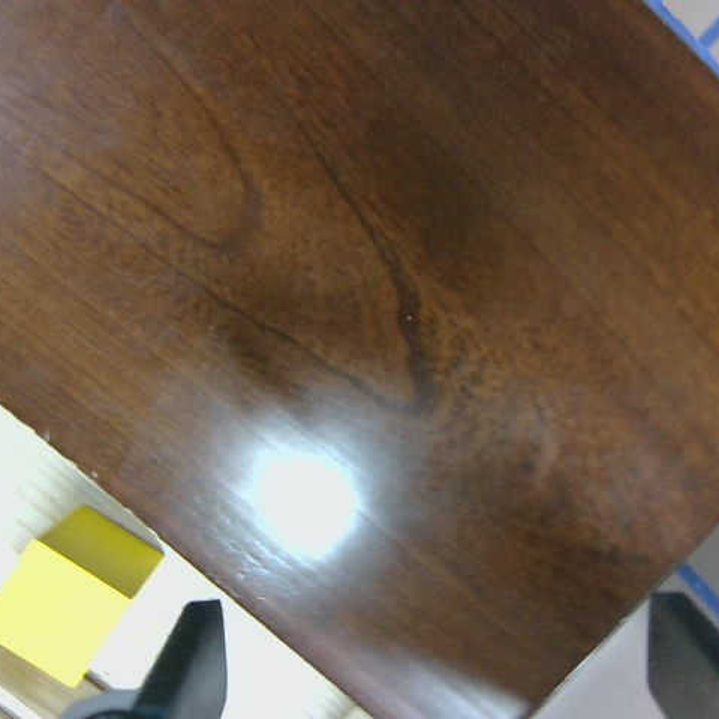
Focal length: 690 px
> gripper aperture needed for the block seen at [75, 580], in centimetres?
4.8
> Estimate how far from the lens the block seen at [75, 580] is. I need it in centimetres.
29.5
